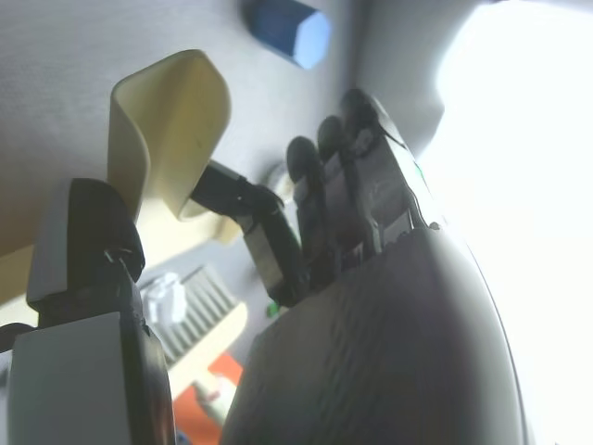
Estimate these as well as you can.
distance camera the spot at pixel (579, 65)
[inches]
7.0in

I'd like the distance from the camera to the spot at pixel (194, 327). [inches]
11.3in

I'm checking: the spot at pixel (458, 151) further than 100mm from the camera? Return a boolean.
True

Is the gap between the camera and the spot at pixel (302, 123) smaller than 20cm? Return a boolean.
False

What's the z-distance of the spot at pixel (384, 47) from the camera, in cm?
26.7cm

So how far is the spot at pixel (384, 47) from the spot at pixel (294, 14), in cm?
13.5cm

